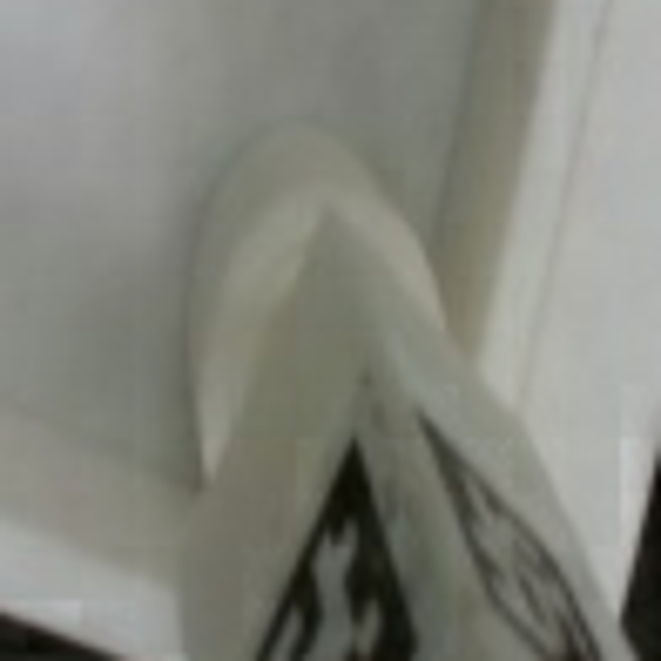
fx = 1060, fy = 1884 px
Q1. The spot at pixel column 205, row 617 and the spot at pixel column 158, row 50: which of them is farther from the lens? Format: JSON
A1. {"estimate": "spot at pixel column 158, row 50"}

Q2. depth from camera for the spot at pixel column 3, row 502
Measure in cm. Format: JSON
A2. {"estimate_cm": 13.5}

Q3. Let me check the distance from the spot at pixel column 158, row 50 to the spot at pixel column 205, row 617. Measure in cm. Format: JSON
A3. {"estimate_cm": 5.8}

Q4. Camera distance of the spot at pixel column 630, row 333? Measure in cm. Format: JSON
A4. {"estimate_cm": 14.6}

Q5. What distance separates the spot at pixel column 104, row 37 from the camera? Measure in cm. Format: JSON
A5. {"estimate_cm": 15.2}

Q6. Please report the distance between the lens and the spot at pixel column 529, row 374. Measure in cm. Format: JSON
A6. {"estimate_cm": 14.5}

Q7. Estimate the camera's range to the spot at pixel column 462, row 145. Measure in cm. Format: JSON
A7. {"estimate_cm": 16.2}

Q8. I'd like to know the distance between the spot at pixel column 462, row 145 and the spot at pixel column 3, row 502. Measure in cm. Format: JSON
A8. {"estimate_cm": 7.3}

